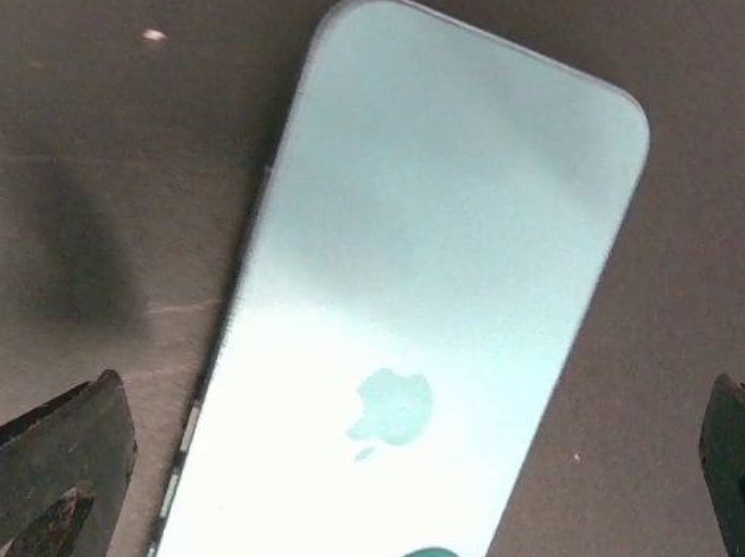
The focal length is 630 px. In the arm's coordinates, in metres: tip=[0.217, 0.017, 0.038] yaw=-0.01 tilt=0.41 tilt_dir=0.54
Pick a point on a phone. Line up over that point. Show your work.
Phone: pixel (455, 173)
Spot straight below the gripper: (370, 344)
Gap right in the picture ≈ 0.017 m
Gap up in the picture ≈ 0.033 m
Picture right, in the arm's axes = (cos(yaw), sin(yaw)) = (cos(-0.01), sin(-0.01)) = (1.000, -0.010)
Picture up, in the arm's axes = (-sin(yaw), cos(yaw)) = (0.010, 1.000)
Move = gap right × picture right + gap up × picture up = 0.017 × (1.000, -0.010) + 0.033 × (0.010, 1.000) = (0.017, 0.033) m
New position = tip + move = (0.217, 0.017) + (0.017, 0.033) = (0.234, 0.050) m
Length of the move = √(0.017² + 0.033²) = 0.037 m
Lined up before moving (within 0.02 m)? 0.037 ≥ 0.02, so no
